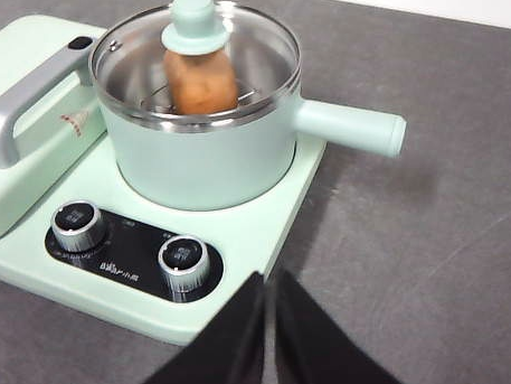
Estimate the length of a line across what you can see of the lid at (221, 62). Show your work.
Actual size: about 15.2 cm
Opposite edges: (91, 62), (299, 62)
Size in the image = 299 - 91 = 208 px
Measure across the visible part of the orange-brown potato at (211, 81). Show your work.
Actual size: about 5.1 cm
Opposite edges: (168, 82), (235, 81)
Size in the image = sqrt((235 - 168)^2 + (82 - 81)^2) = 67 px
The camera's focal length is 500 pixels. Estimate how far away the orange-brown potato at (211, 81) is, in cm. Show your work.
Distance from the camera = focal length * actual size / size in the image = 500 * 5.1 / 67 = 38.1 cm
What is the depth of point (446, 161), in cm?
50.6
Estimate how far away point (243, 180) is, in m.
0.376
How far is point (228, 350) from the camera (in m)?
0.084
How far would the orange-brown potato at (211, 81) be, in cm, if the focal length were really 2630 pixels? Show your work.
Distance from the camera = focal length * actual size / size in the image = 2630 * 5.1 / 67 = 200.2 cm
